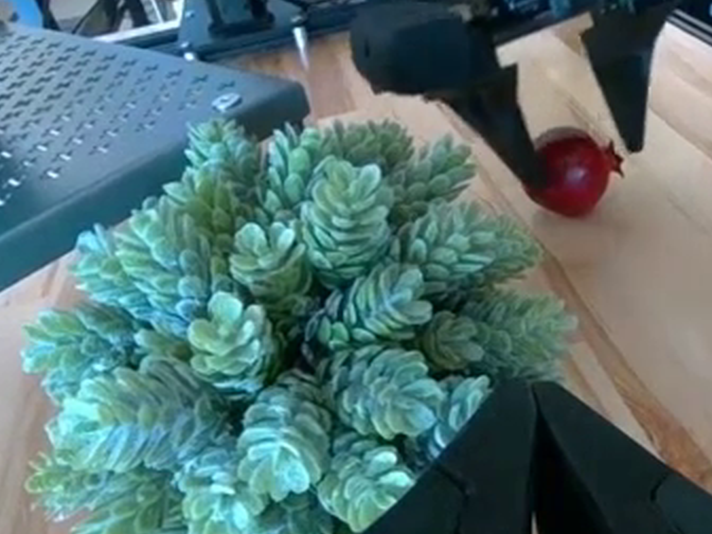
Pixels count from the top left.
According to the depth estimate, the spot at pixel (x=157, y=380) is 15.9 centimeters from the camera.
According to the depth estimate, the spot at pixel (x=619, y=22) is 34.3 centimeters from the camera.
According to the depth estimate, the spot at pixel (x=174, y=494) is 17.1 centimeters from the camera.
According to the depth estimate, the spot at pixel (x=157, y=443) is 15.2 centimeters from the camera.
